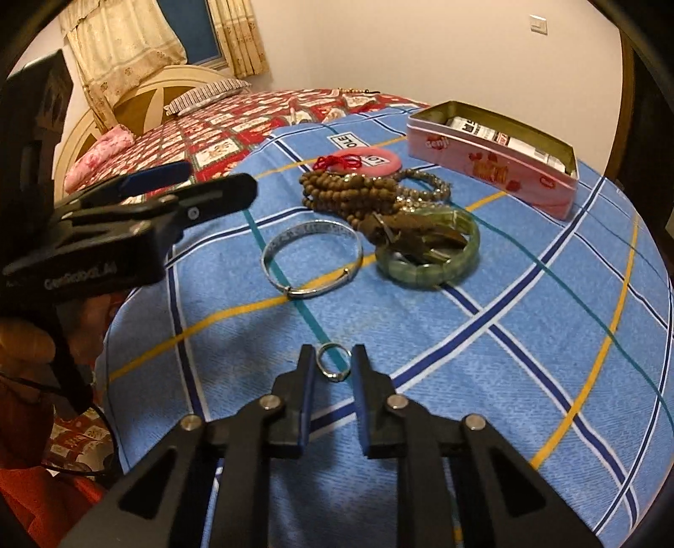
The surface at [132, 339] is how far from the camera? Roughly is fine. -> It's about 14 cm away.
Less than 7 cm from the camera: is that where the surface at [220, 269] is? Reply YES or NO. -> NO
Judge whether the surface at [402, 105] lies more than 24 cm away from the camera. Reply YES or NO. -> YES
